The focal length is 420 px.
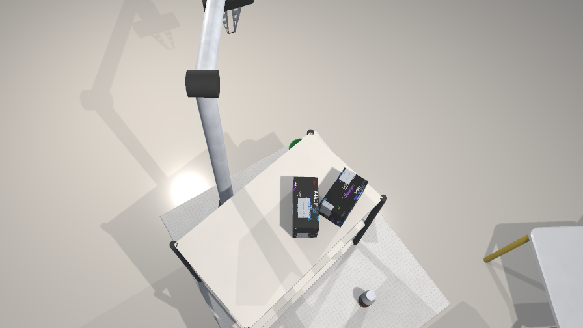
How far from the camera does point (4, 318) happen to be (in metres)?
1.965

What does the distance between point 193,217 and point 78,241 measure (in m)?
1.025

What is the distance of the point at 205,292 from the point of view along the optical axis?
1.363m

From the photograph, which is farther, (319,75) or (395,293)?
(319,75)

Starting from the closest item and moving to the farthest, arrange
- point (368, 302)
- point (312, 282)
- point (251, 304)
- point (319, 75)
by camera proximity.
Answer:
point (251, 304)
point (368, 302)
point (312, 282)
point (319, 75)

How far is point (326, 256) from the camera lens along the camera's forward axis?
3.999 ft

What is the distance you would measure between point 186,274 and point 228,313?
0.835 metres

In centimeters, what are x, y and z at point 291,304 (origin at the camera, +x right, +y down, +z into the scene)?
(-0.1, 45.4, 134.9)

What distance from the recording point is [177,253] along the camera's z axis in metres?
1.049

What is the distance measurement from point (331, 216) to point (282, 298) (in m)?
0.306

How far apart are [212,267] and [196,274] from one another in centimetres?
32.7

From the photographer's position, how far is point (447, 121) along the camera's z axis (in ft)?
8.453

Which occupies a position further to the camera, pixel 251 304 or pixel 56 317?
pixel 56 317

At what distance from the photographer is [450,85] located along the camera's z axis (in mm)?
2703

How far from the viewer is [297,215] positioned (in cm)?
97.4

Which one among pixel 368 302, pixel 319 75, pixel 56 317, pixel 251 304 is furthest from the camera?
pixel 319 75

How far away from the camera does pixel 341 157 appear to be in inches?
95.74

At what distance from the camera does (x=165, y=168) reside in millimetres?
2351

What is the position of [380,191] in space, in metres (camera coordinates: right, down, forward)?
(0.504, 0.152, 2.345)

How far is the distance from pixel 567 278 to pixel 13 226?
8.594 feet

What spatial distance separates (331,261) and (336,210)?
47.6cm

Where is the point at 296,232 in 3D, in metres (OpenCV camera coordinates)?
(0.012, 0.164, 0.994)
